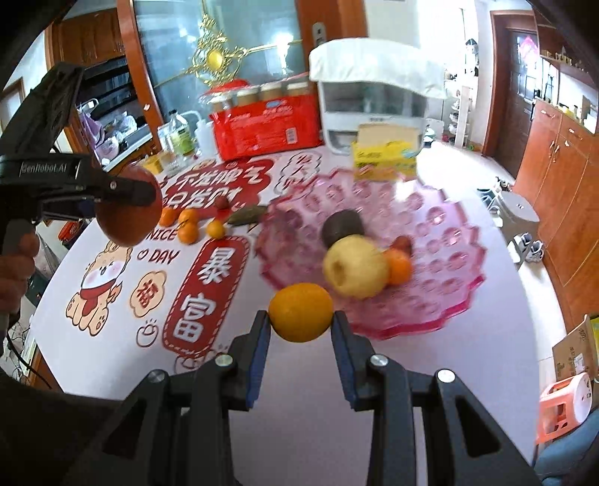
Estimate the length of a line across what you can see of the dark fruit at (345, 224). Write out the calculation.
Real size ~ 5.6 cm
Edges: (321, 234), (361, 219)
Size in the image = sqrt((361 - 321)**2 + (234 - 219)**2) = 43 px
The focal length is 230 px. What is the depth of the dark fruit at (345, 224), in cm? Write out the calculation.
Depth = focal length * real size / size in the image = 230 * 5.6 / 43 = 30.0 cm
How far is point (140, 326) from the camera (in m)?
0.274
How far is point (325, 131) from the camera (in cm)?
48.6
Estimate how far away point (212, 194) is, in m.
0.485
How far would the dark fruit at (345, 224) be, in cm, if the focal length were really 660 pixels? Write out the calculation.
Depth = focal length * real size / size in the image = 660 * 5.6 / 43 = 86.0 cm
